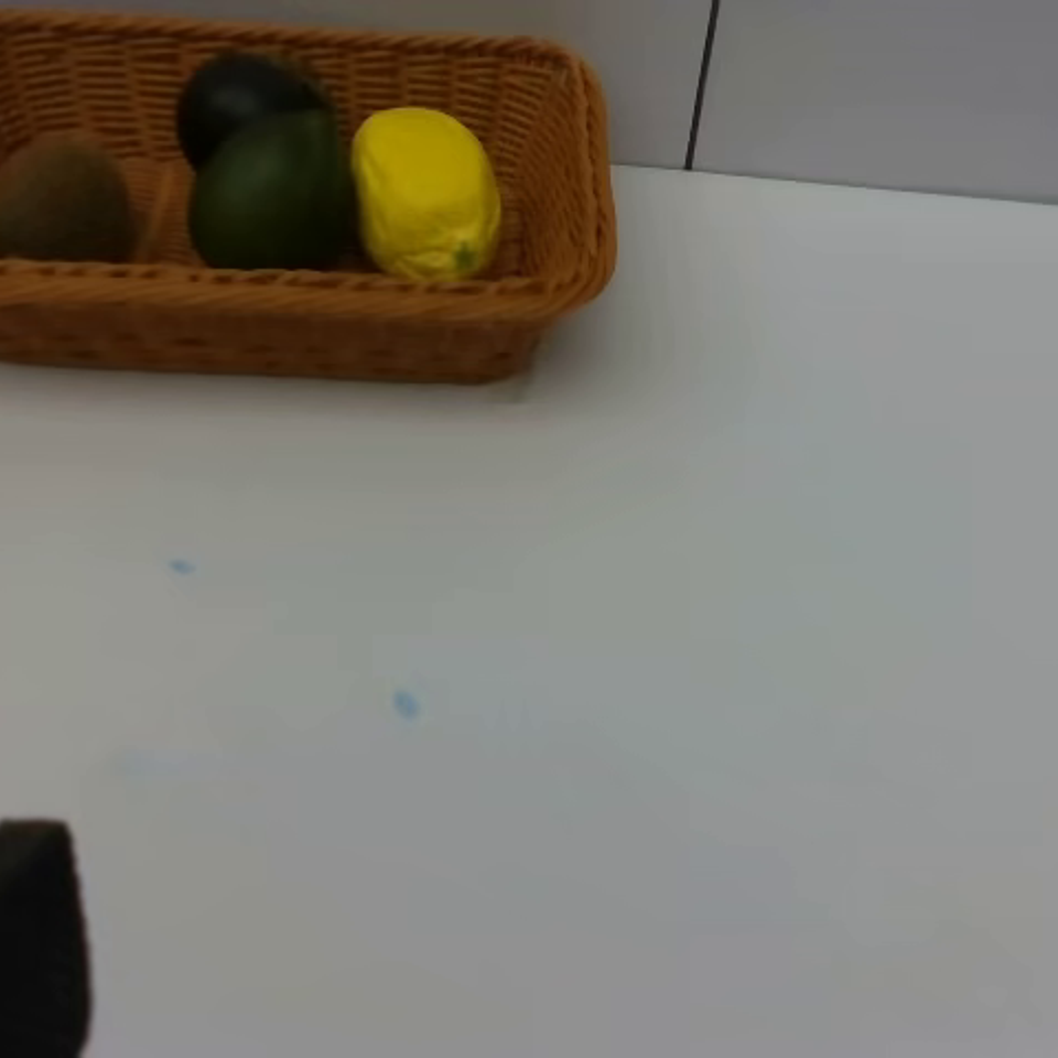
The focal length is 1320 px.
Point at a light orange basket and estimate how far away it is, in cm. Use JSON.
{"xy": [243, 325], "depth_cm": 51.6}
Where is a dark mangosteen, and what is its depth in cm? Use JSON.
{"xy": [243, 93], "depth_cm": 56.6}
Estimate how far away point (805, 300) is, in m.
0.625
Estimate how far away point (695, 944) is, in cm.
40.0
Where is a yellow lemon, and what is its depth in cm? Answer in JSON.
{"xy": [428, 197], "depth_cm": 53.8}
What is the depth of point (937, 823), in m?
0.435
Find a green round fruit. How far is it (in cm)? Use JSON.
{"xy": [276, 190], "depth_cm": 52.4}
